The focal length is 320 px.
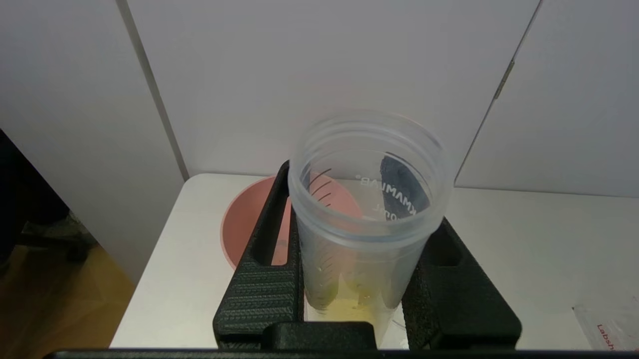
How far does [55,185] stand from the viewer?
0.676 m

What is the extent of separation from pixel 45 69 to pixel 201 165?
0.217m

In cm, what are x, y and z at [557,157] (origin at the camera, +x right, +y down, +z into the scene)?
(32.7, -2.6, 43.2)

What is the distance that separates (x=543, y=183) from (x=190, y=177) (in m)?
0.530

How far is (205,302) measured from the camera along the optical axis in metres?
0.360

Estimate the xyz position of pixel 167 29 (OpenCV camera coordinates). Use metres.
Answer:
(-0.151, -0.151, 0.325)

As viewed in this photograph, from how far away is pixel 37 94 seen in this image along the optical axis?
1.440 ft

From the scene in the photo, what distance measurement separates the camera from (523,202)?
0.464 meters

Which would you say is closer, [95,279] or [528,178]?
[528,178]

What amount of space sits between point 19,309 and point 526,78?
1.522m

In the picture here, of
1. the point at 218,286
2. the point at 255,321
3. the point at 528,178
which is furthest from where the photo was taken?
the point at 528,178

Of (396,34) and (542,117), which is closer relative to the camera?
(396,34)

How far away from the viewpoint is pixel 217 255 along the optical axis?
0.401 m

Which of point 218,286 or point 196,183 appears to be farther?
point 196,183

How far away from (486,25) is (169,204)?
540mm

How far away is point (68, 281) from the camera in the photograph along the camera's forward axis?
1.138 metres

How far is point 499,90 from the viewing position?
363mm

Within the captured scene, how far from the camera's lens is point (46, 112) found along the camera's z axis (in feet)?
1.531

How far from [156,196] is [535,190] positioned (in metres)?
0.618

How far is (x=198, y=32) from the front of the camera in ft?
1.070

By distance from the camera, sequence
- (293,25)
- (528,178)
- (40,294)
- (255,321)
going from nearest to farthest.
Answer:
1. (255,321)
2. (293,25)
3. (528,178)
4. (40,294)

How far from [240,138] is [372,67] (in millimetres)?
195

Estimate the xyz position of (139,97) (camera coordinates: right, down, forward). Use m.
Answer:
(-0.219, -0.098, 0.395)
